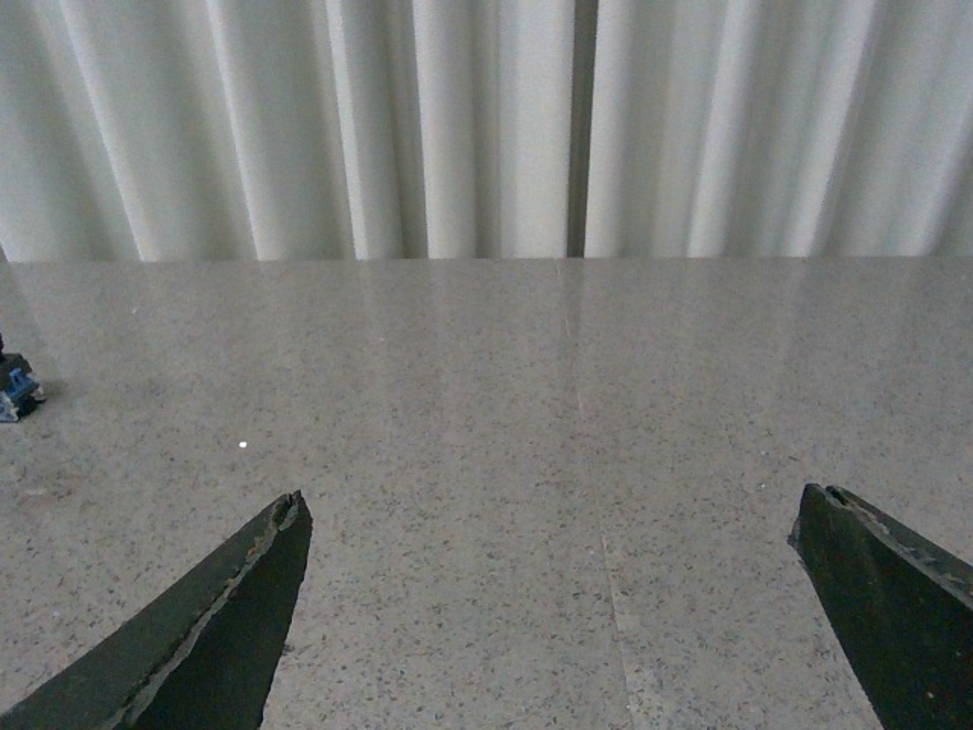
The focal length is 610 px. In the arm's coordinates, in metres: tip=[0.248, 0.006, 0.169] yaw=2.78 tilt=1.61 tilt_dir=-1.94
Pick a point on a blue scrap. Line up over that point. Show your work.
Blue scrap: at (12, 385)
Spot straight below the gripper: below the picture
Gap right in the picture ≈ -0.332 m
Gap up in the picture ≈ 0.276 m
Picture right, in the arm's axes = (cos(yaw), sin(yaw)) = (cos(2.78), sin(2.78)) = (-0.935, 0.354)
Picture up, in the arm's axes = (-sin(yaw), cos(yaw)) = (-0.354, -0.935)
Move = gap right × picture right + gap up × picture up = -0.332 × (-0.935, 0.354) + 0.276 × (-0.354, -0.935) = (0.213, -0.376) m
New position = tip + move = (0.248, 0.006) + (0.213, -0.376) = (0.461, -0.370) m
Length of the move = √(0.213² + (-0.376)²) = 0.432 m
Lined up before the move (within 0.02 m)? 0.432 ≥ 0.02, so no
